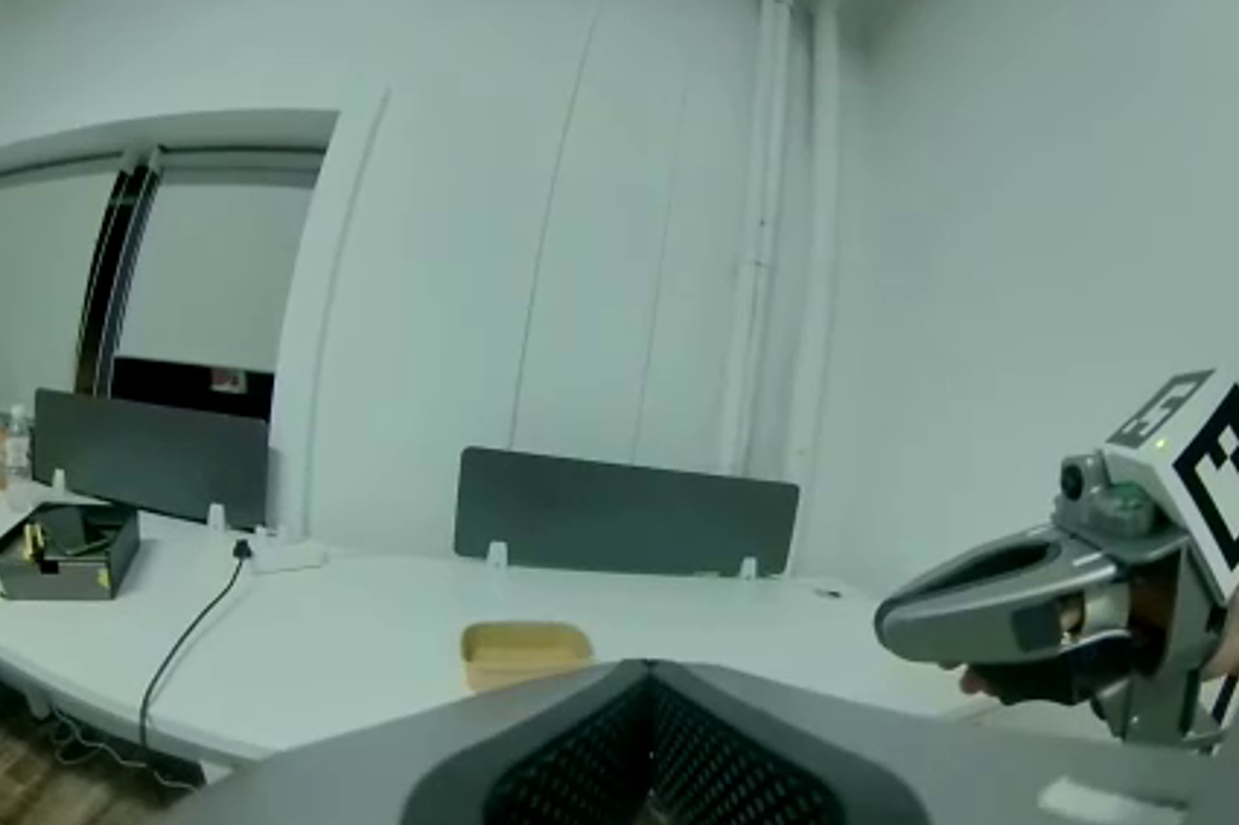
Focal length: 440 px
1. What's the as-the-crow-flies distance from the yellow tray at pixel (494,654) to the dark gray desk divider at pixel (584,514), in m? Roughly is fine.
about 0.42 m
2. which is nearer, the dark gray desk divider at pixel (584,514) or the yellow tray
the yellow tray
